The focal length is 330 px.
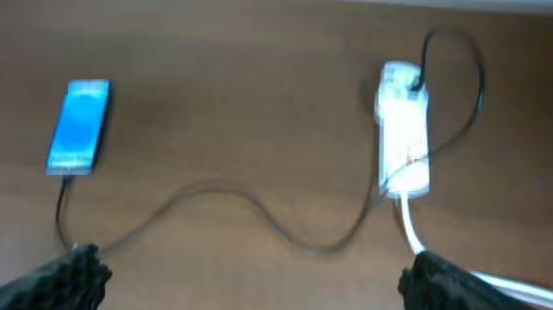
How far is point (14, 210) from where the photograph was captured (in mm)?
450

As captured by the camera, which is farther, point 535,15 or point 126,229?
point 535,15

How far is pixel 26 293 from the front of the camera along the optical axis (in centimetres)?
6.4

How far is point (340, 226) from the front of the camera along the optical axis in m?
0.458

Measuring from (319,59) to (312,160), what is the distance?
195 mm

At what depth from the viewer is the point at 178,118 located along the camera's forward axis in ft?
1.702

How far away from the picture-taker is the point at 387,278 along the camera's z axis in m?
0.433

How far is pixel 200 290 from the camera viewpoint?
41.9 cm

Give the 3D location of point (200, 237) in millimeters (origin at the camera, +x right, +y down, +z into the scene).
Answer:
(-105, 114, 446)

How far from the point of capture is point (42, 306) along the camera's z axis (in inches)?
2.71

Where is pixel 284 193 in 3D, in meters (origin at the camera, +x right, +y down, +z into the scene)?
(0.010, 0.056, 0.474)

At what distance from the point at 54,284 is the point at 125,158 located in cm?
45.5

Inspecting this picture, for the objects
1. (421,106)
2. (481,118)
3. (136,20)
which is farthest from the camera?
(136,20)

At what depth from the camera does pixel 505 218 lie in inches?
18.46

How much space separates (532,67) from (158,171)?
0.650m

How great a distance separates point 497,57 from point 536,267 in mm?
352

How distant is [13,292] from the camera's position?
0.062 metres

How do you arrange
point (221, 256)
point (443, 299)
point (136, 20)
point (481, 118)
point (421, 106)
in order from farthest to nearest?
point (136, 20)
point (481, 118)
point (421, 106)
point (221, 256)
point (443, 299)

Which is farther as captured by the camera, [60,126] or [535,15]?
[535,15]

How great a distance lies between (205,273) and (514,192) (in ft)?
1.476

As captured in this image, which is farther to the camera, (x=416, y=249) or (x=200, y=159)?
(x=200, y=159)

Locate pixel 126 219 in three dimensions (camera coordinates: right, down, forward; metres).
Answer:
(-0.213, 0.092, 0.451)

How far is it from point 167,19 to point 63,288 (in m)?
0.628
